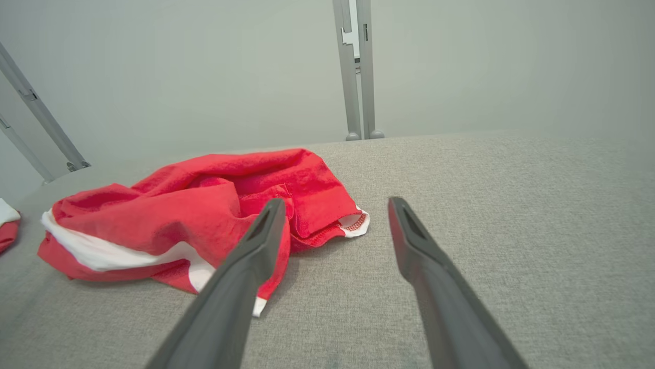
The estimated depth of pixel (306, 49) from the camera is 637 mm.
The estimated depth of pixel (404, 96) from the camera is 676 mm.
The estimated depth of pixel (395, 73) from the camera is 648 mm.
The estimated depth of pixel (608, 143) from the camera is 331 mm.
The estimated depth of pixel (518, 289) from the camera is 185 mm.
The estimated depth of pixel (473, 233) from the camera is 230 mm.
